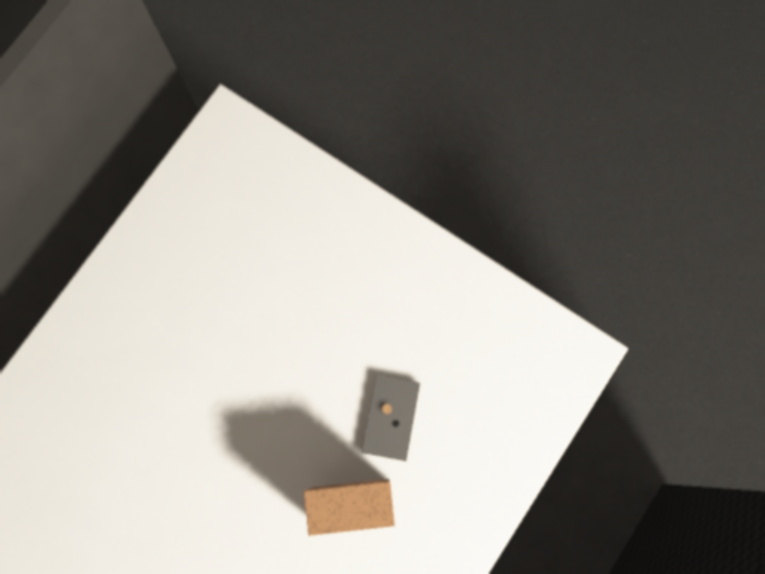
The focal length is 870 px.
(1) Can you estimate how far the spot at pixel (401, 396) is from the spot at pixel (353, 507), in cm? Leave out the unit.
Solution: 18.0
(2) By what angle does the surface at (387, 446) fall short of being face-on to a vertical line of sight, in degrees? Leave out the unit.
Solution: 0
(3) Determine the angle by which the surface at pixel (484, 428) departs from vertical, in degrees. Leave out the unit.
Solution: 90
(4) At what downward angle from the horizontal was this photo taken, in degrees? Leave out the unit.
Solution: 79
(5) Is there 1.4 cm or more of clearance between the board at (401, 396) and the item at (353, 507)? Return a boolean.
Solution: True
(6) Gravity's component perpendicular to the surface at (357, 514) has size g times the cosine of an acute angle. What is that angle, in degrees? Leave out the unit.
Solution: 0
